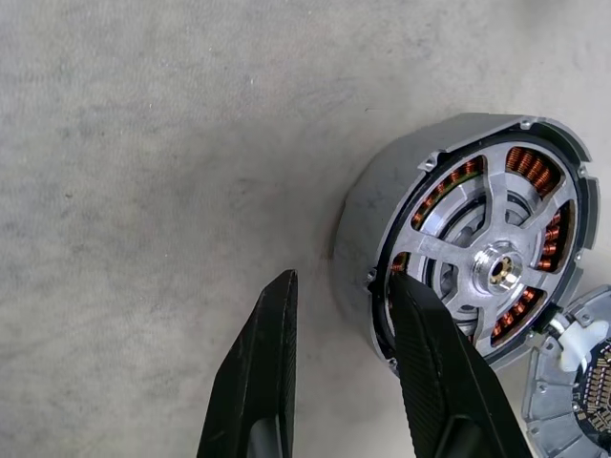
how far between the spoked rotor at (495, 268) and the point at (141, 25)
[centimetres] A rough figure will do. 12 centimetres
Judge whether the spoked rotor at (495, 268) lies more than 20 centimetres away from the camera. no
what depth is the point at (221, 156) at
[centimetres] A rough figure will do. 10 centimetres
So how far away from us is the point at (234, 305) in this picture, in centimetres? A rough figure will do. 11 centimetres
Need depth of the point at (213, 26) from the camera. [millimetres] 87 millimetres
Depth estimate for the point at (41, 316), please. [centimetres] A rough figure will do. 9 centimetres
